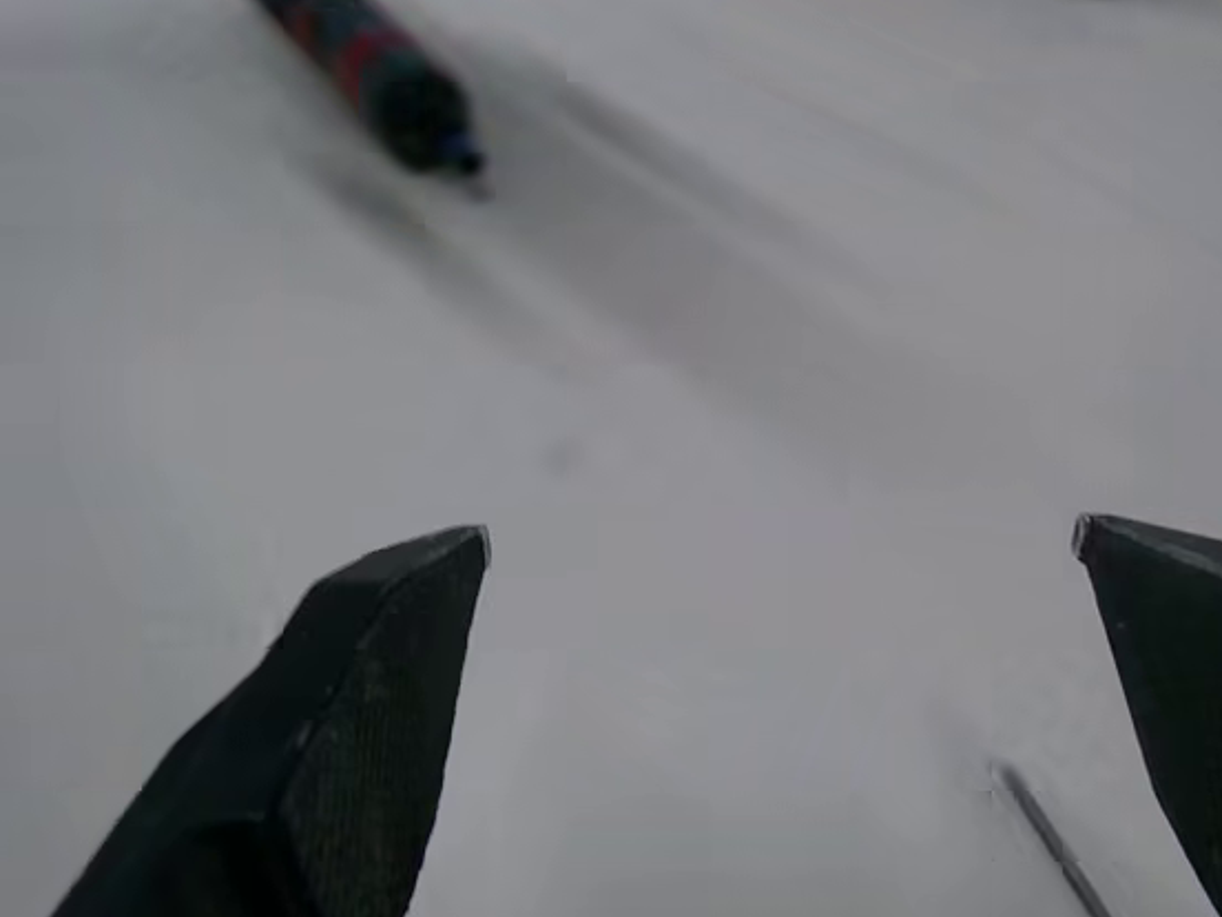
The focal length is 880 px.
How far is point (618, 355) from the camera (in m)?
0.259
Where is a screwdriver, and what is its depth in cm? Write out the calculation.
Position in the image: (366, 63)
Edges: (326, 75), (388, 18)
Size in the image = √((388 − 326)² + (75 − 18)²) = 84 px
True size ≈ 2.8 cm
Depth = focal length × true size / size in the image = 880 × 2.8 / 84 = 29.3 cm
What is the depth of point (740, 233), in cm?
29.6
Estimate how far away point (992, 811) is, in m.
0.170
